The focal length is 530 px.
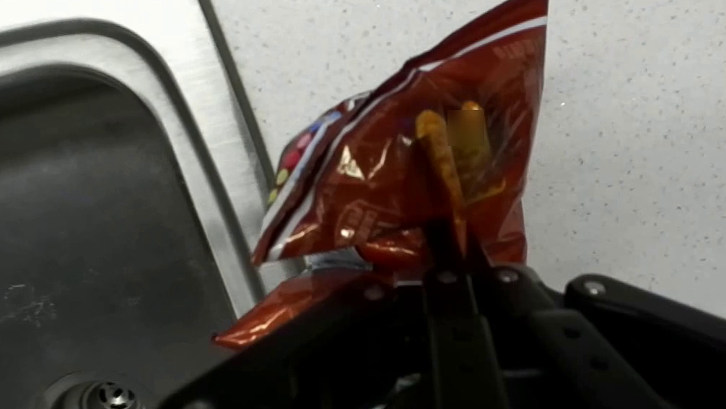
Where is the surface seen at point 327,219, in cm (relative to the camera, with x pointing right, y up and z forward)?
(-1.0, -0.4, 14.4)

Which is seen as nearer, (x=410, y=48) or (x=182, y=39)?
(x=182, y=39)

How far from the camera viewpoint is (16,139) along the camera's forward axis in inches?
15.52

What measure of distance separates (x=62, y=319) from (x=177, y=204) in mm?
140

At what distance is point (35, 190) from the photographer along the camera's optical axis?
1.340ft

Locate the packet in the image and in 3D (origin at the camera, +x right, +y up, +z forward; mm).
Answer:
(375, 167), at (3, 10, 142)

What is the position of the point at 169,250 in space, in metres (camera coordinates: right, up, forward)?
(-0.161, -0.038, 0.436)

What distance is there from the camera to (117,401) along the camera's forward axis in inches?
19.74

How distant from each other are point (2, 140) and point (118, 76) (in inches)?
6.98

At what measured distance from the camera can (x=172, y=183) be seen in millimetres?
423

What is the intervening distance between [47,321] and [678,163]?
495mm

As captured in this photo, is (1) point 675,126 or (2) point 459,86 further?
(1) point 675,126

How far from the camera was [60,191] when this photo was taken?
41.2 centimetres

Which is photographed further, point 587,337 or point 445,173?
point 445,173

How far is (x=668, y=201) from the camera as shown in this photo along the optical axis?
35.4cm

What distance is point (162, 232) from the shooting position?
43.1 cm

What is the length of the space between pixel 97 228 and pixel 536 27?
1.281 feet

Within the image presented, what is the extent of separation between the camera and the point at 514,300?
11.5 centimetres
